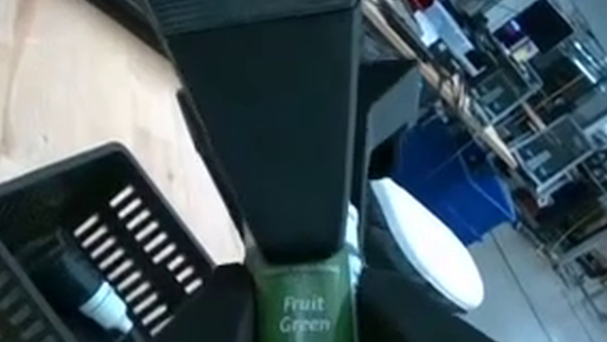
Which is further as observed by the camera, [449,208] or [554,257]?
[554,257]

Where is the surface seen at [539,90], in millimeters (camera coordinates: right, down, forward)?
(1567, -536, 4830)

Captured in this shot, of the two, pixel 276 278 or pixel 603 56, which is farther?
pixel 603 56

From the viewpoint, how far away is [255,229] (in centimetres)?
9.4

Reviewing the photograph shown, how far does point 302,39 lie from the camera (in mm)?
100

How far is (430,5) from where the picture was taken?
313.6cm

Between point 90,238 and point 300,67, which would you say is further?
point 90,238

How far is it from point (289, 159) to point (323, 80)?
1.2 cm

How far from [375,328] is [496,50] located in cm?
500.4

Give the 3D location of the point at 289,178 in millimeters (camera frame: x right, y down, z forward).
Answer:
(-2, 1, 96)

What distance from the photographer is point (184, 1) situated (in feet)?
0.33

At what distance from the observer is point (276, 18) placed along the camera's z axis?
0.10 metres

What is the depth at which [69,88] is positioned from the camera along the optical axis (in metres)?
0.42

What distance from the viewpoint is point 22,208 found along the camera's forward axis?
26.5 cm

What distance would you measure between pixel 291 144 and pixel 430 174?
308.3cm

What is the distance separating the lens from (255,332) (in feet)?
0.31

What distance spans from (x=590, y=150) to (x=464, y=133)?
6.969 ft

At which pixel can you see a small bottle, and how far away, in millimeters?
(304,332), 93 millimeters
